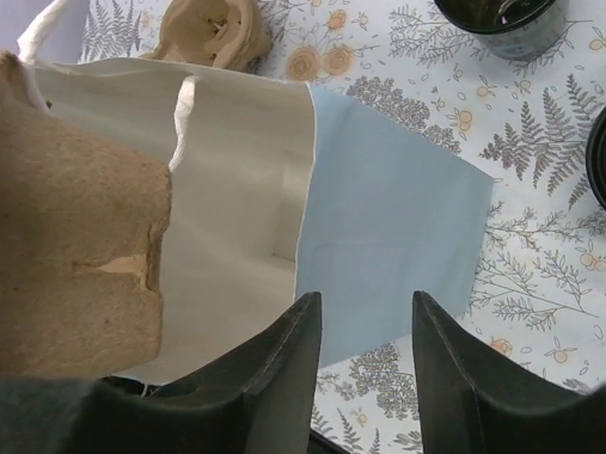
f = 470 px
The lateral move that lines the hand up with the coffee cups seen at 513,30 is 8.8 centimeters to the right.
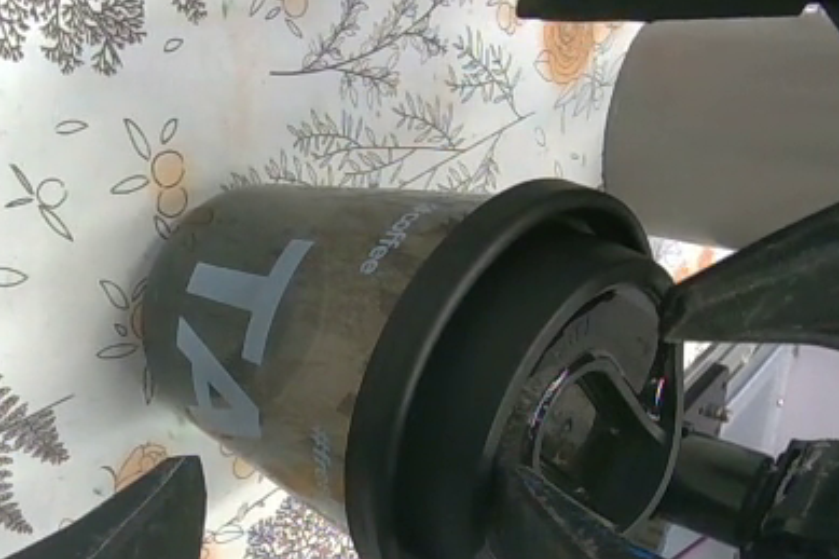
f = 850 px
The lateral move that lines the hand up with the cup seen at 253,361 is 1.9 centimeters to the left.
